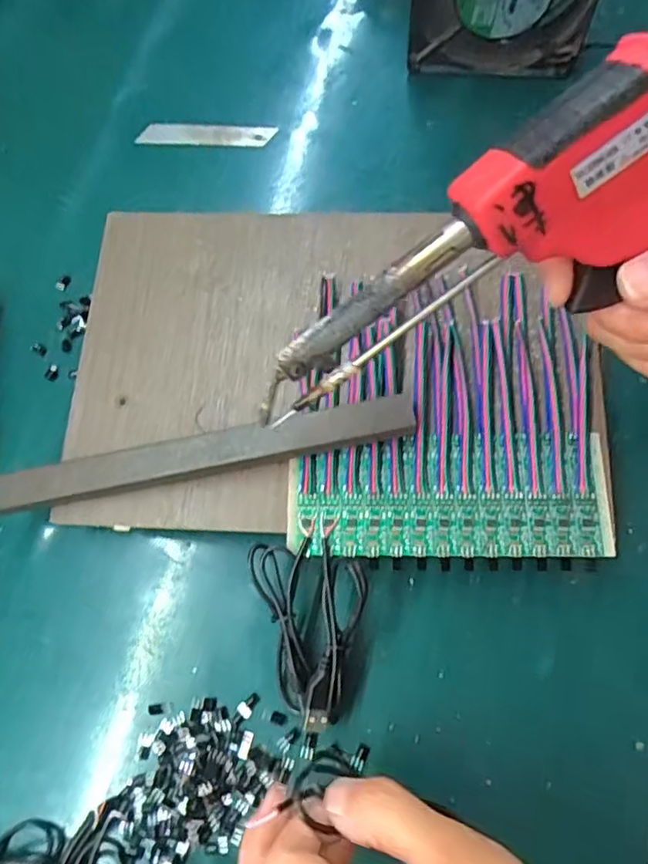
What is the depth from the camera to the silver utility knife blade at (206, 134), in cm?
44.3
